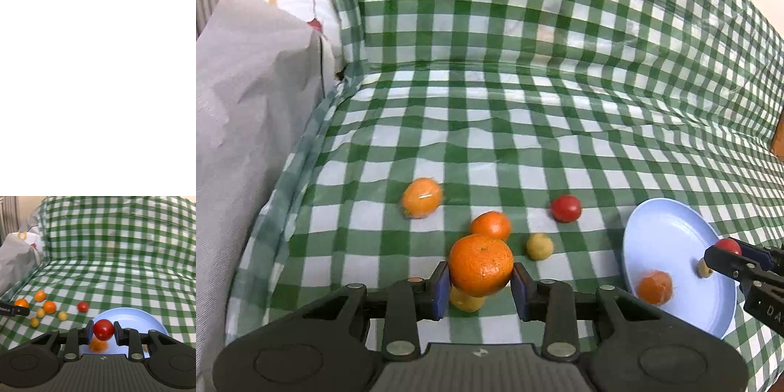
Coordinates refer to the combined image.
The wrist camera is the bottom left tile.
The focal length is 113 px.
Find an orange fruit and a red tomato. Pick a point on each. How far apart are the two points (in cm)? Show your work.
Orange fruit: at (98, 345), depth ≈ 22.0 cm
Red tomato: at (103, 330), depth ≈ 12.8 cm
Difference across the image ≈ 6.3 cm
Depth difference = 22.0 - 12.8 = 9.2 cm
Straight-line distance = sqrt(difference across the image^2 + depth difference^2) = sqrt(6.3^2 + 9.2^2) = 11.2 cm
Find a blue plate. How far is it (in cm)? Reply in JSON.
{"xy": [129, 314], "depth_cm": 29.2}
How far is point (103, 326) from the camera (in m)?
0.130
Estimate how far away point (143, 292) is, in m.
0.374
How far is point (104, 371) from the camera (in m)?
0.046
